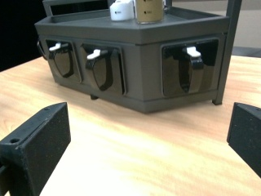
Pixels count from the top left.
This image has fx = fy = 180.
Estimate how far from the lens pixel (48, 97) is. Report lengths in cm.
38.2
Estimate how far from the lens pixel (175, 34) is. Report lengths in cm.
22.6
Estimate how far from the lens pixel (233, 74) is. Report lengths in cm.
39.6
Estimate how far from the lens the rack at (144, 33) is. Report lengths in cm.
21.9
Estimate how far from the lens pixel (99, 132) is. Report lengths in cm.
27.2
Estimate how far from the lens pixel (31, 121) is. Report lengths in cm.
7.4
